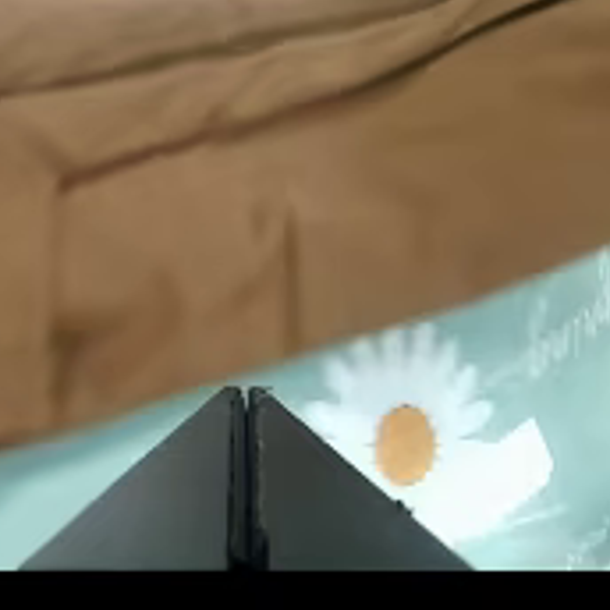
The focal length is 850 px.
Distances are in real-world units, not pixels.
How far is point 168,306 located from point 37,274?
57 millimetres

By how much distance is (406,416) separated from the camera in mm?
418

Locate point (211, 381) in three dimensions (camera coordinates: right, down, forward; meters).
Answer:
(-0.040, 0.032, 0.362)

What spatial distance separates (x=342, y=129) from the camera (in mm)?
412

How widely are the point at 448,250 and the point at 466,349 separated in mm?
52

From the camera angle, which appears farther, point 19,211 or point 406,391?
point 406,391

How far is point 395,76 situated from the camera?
433 millimetres

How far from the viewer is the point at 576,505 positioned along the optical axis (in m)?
0.479

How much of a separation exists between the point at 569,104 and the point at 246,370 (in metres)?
0.265

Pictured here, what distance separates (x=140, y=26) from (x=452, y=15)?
18.4cm

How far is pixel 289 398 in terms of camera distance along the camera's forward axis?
382 millimetres

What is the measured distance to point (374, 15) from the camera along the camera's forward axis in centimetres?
42.9

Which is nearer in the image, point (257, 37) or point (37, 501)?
point (37, 501)

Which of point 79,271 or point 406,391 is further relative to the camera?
point 406,391

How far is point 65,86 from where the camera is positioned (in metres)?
0.336

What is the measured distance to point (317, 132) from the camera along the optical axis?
404 millimetres

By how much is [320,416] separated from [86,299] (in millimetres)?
122

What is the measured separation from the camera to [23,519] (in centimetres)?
31.4

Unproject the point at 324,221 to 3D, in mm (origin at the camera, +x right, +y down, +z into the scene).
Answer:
(9, -39, 402)

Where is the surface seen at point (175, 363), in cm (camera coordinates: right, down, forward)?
(-5.4, 2.4, 35.4)
